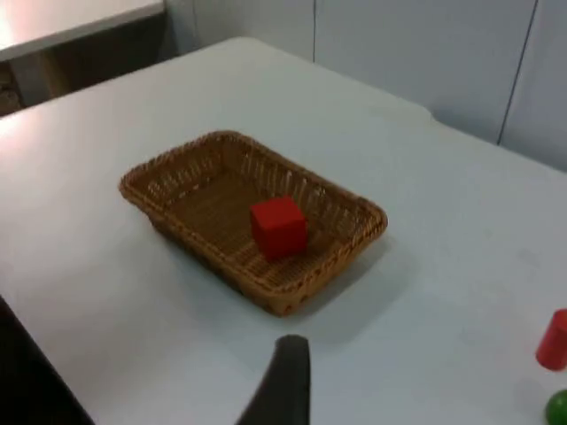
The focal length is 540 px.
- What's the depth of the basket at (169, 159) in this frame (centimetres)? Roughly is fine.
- Depth: 70 centimetres.
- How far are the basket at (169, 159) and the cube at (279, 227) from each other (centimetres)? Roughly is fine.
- It's about 20 centimetres.
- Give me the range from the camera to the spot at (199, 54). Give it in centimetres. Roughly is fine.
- Depth: 111 centimetres.
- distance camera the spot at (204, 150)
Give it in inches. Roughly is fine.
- Maybe 29 inches.
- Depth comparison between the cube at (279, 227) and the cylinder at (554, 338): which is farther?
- The cube is the more distant one.
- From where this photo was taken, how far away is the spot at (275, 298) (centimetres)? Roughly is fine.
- Close to 52 centimetres.
